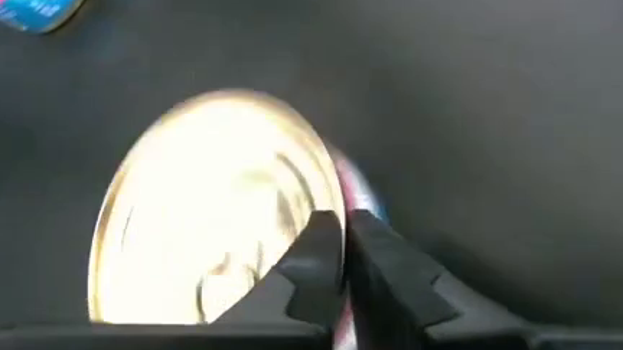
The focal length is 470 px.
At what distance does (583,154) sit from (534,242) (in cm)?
2.6

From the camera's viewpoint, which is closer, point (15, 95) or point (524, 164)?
point (524, 164)

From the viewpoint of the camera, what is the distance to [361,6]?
6.29 inches

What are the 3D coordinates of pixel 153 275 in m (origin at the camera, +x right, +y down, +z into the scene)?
(-0.045, 0.028, 0.132)

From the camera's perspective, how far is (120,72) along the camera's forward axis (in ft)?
0.712

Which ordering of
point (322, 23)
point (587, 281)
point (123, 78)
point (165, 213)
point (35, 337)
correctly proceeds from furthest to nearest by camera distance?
1. point (123, 78)
2. point (322, 23)
3. point (165, 213)
4. point (587, 281)
5. point (35, 337)

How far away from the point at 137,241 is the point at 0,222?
0.495 ft

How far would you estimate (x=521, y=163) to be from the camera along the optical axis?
0.125 metres

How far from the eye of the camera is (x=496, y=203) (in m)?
0.126

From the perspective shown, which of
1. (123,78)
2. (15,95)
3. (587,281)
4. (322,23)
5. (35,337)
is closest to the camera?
(35,337)

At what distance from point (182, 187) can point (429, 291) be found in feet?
0.282

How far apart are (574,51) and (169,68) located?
155 mm

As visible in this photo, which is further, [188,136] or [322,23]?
[322,23]

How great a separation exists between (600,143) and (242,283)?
99mm

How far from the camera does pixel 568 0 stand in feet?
0.418

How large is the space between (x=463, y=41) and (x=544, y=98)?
0.097ft

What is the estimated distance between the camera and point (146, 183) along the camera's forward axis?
0.136 m

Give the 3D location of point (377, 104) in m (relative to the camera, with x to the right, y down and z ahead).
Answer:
(0.021, -0.023, 0.149)

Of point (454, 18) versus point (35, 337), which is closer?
point (35, 337)

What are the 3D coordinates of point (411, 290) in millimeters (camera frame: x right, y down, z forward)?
(14, 16, 68)

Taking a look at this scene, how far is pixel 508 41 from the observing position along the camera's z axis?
133 mm

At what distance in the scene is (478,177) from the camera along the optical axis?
130 millimetres

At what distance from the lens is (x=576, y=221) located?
4.60 inches
